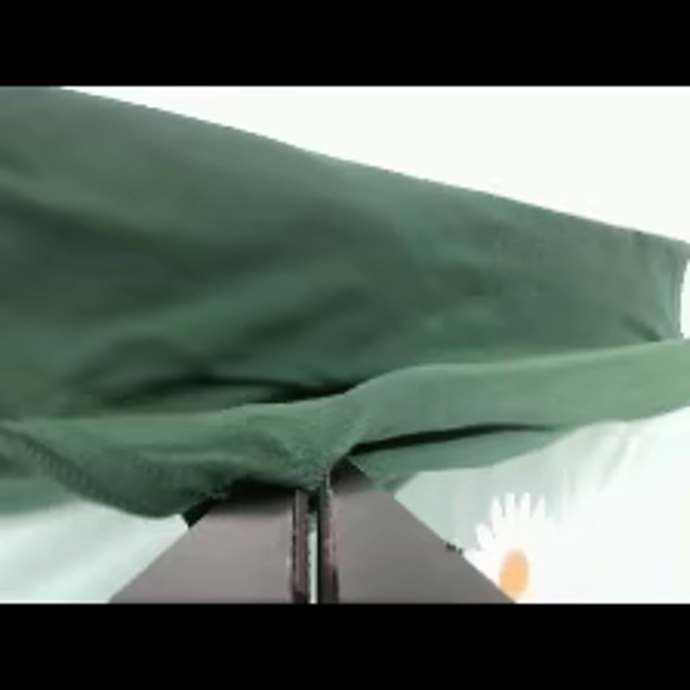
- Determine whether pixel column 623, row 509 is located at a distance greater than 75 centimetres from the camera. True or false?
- False
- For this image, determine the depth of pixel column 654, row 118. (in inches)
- Roughly 24.1 inches from the viewpoint.
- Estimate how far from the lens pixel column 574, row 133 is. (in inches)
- Maybe 21.0 inches.
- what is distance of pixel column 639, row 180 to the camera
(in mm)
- It's 597 millimetres away.
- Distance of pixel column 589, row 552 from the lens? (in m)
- Roughly 0.557 metres.
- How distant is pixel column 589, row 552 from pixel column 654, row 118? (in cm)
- Estimated: 35.7 centimetres.
